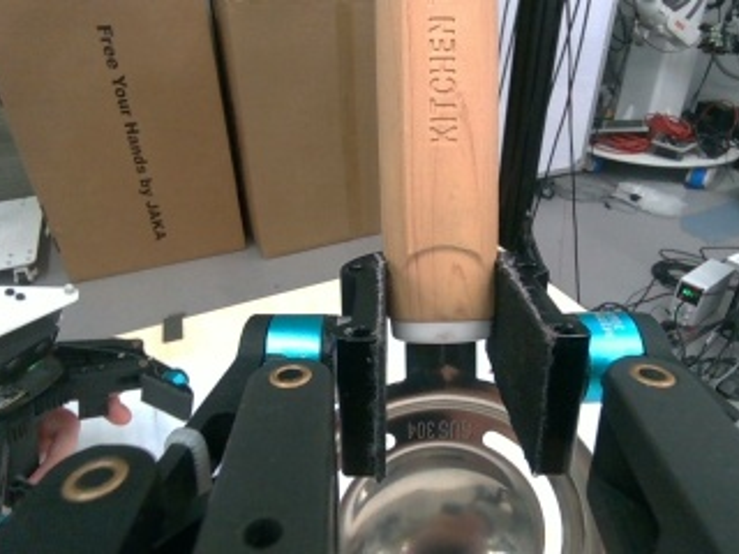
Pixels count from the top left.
Prompt: The spot at [712, 178] or the handle at [437, 148]: which one is nearer the camera? Format: JSON
Response: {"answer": "handle at [437, 148]"}

Prompt: Check whether the spot at [613, 266] lies at a greater depth than the spot at [181, 393]. Format: JSON
Response: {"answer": true}

Prompt: So how far is the handle at [437, 148] from the spot at [613, 266], in mm? Format: JSON
Response: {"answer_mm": 2000}

Prompt: Who is nearer to the camera, the spot at [419, 118] or the spot at [737, 305]? Format: JSON
Response: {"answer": "spot at [419, 118]"}

